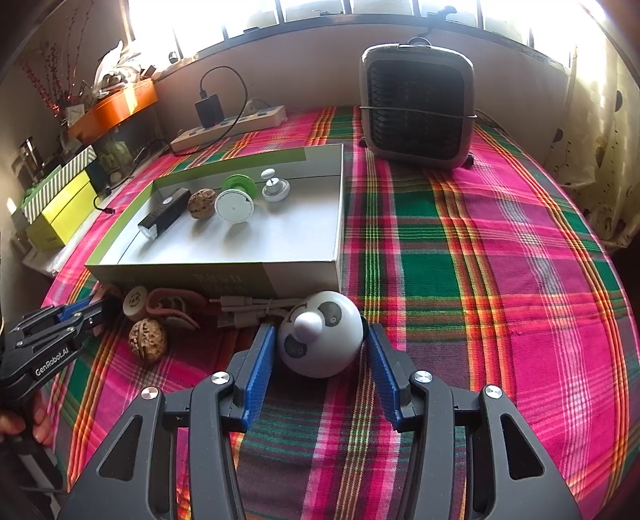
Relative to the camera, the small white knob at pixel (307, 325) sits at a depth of 10.6 cm.
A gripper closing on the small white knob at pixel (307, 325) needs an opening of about 1.3 cm.
